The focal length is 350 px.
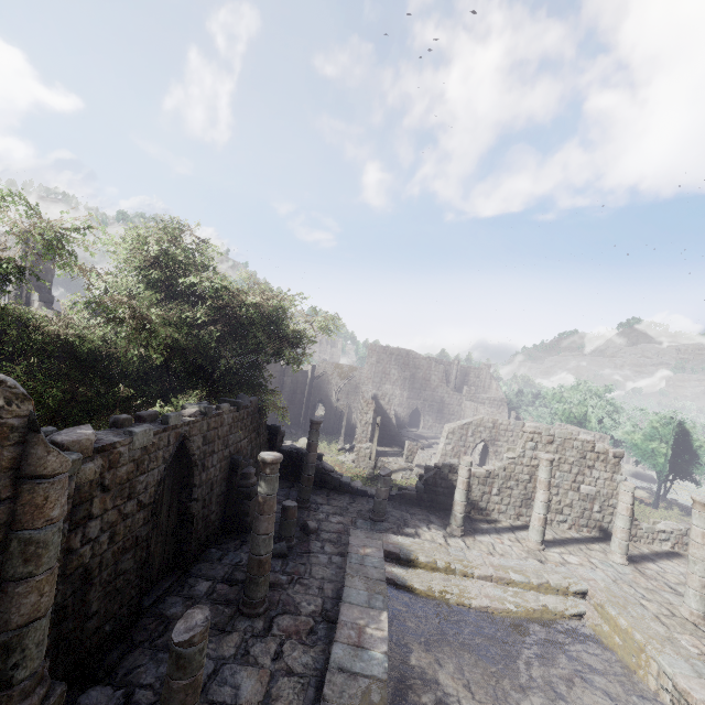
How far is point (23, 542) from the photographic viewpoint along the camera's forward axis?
15.1 ft

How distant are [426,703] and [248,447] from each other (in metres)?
9.89

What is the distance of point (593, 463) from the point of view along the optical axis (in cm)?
1770

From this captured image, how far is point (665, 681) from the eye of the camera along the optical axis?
887 centimetres

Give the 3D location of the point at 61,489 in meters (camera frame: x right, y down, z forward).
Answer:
(-4.04, 1.90, 4.88)

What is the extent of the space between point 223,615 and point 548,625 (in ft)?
31.4

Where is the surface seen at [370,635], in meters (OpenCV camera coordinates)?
(0.43, 6.69, 8.34)

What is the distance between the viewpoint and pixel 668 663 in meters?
8.94

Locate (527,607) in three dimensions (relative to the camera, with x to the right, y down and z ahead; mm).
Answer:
(5712, 8342, 11531)

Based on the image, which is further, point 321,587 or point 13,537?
point 321,587

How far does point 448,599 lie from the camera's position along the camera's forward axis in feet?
37.2

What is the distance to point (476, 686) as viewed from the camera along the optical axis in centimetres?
812

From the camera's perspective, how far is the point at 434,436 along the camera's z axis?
144ft

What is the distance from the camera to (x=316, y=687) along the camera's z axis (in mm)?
7164

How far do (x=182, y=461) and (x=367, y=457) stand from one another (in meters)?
21.5

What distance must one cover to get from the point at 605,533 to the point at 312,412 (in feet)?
121

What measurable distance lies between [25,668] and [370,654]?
618 cm

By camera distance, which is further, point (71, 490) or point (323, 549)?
point (323, 549)

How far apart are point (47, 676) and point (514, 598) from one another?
1244 centimetres

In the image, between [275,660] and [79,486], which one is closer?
[79,486]

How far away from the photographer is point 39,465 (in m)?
4.62

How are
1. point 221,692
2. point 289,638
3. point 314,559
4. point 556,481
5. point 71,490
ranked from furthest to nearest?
point 556,481
point 314,559
point 289,638
point 221,692
point 71,490

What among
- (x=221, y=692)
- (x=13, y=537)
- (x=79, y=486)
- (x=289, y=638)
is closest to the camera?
(x=13, y=537)
